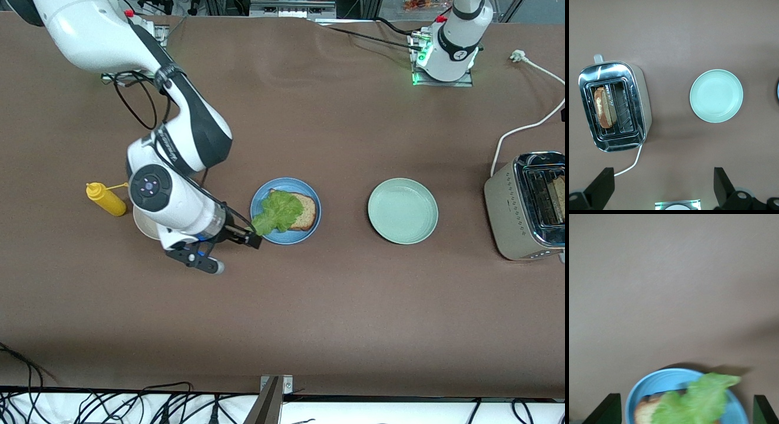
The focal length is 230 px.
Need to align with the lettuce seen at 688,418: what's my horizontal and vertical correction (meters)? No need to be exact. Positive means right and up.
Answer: [-0.01, -0.10]
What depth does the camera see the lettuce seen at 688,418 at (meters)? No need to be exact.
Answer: 0.33
